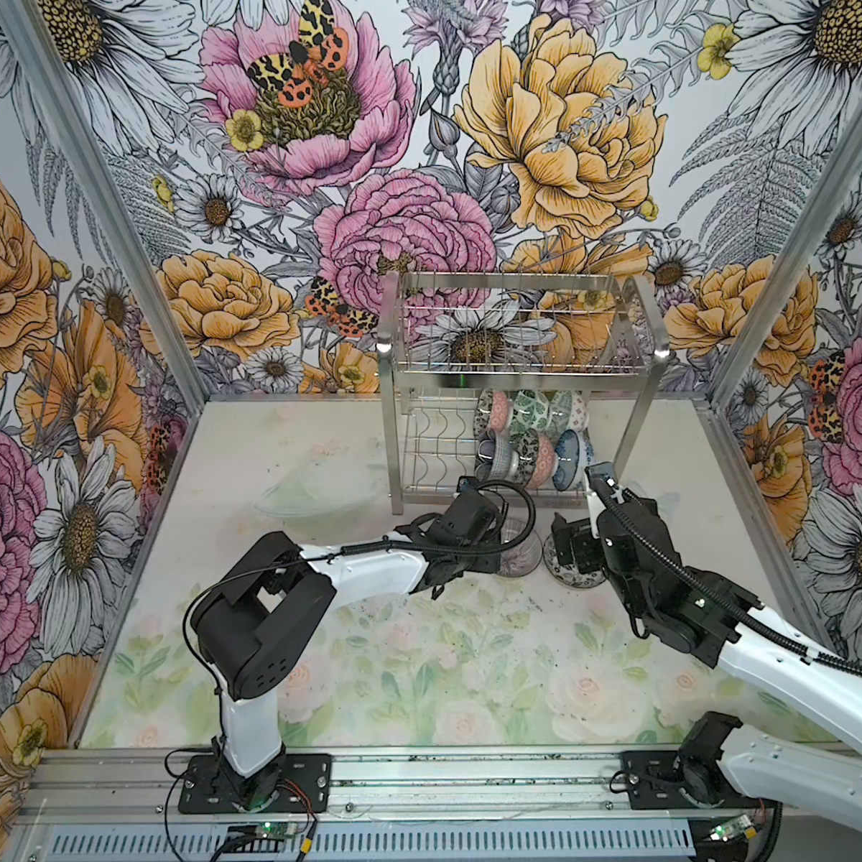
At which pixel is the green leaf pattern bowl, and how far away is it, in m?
(529, 406), 1.128 m
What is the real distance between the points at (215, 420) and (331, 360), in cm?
28.6
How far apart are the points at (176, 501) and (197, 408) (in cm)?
28.2
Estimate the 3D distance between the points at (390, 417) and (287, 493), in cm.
34.4
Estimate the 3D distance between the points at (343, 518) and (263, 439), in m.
0.272
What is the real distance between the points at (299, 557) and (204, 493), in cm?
63.5
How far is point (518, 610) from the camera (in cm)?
91.9
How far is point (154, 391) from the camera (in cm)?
107.8
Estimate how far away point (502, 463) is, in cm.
97.1
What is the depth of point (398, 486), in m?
0.979
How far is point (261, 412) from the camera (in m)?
1.213
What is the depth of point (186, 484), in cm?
106.7
